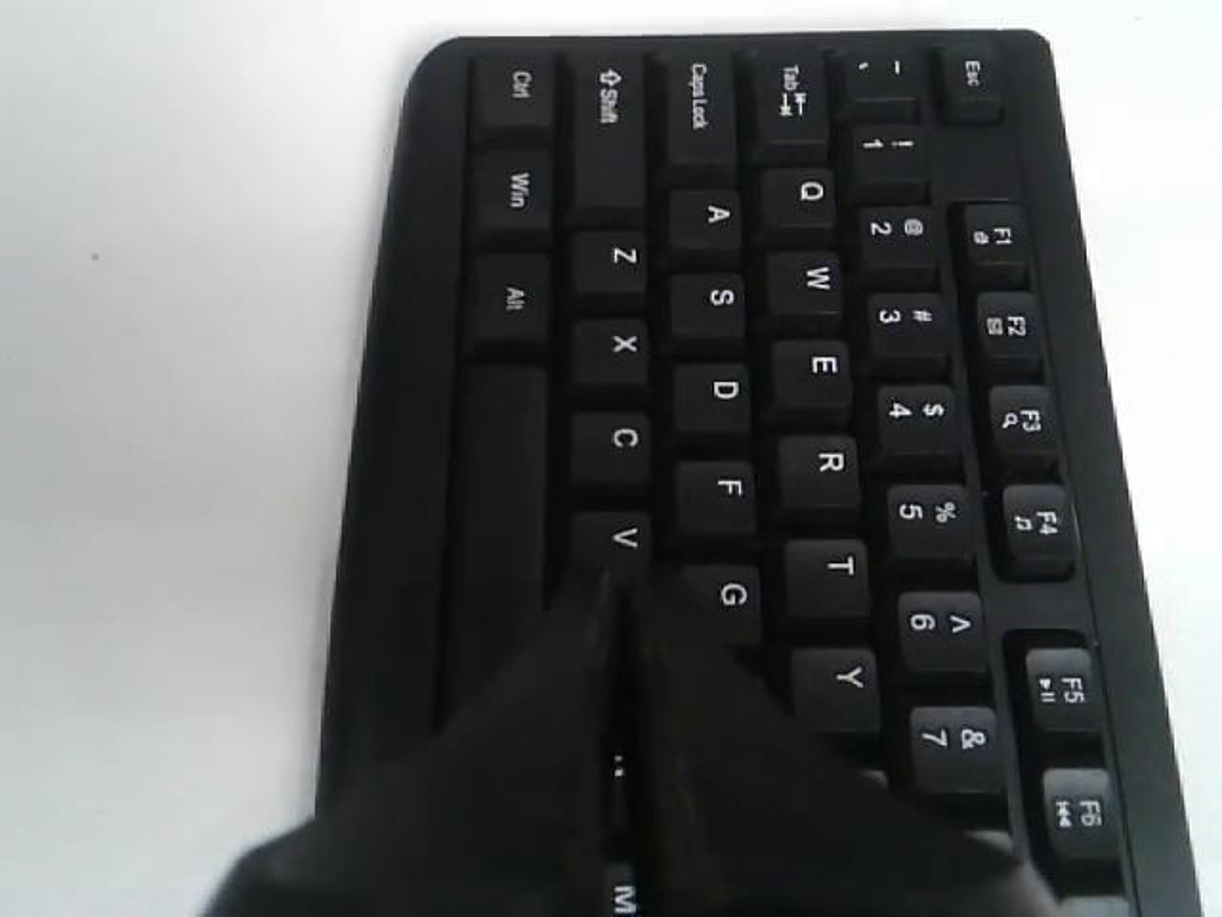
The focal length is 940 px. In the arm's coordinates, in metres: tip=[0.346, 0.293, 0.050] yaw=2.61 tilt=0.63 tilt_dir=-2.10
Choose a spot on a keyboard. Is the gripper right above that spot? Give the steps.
Keyboard: pixel (732, 314)
Spot straight below the gripper: (613, 683)
Error right in the picture ≈ 0.021 m
Error up in the picture ≈ 0.068 m
Picture right, in the arm's axes = (cos(yaw), sin(yaw)) = (cos(2.61), sin(2.61)) = (-0.862, 0.507)
Picture up, in the arm's axes = (-sin(yaw), cos(yaw)) = (-0.507, -0.862)
Move = error right × picture right + error up × picture up = 0.021 × (-0.862, 0.507) + 0.068 × (-0.507, -0.862) = (-0.053, -0.048) m
Target = tip + move = (0.346, 0.293) + (-0.053, -0.048) = (0.293, 0.245) m
Length of the move = √((-0.053)² + (-0.048)²) = 0.072 m
Lined up (within 0.02 m)? 0.072 ≥ 0.02, so no
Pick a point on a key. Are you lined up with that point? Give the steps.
Key: pixel (608, 77)
Spot straight below the gripper: (613, 683)
Error right in the picture ≈ -0.003 m
Error up in the picture ≈ 0.122 m
Picture right, in the arm's axes = (cos(yaw), sin(yaw)) = (cos(2.61), sin(2.61)) = (-0.862, 0.507)
Picture up, in the arm's axes = (-sin(yaw), cos(yaw)) = (-0.507, -0.862)
Move = error right × picture right + error up × picture up = -0.003 × (-0.862, 0.507) + 0.122 × (-0.507, -0.862) = (-0.059, -0.107) m
Target = tip + move = (0.346, 0.293) + (-0.059, -0.107) = (0.287, 0.186) m
Length of the move = √((-0.059)² + (-0.107)²) = 0.122 m
Lined up (within 0.02 m)? 0.122 ≥ 0.02, so no
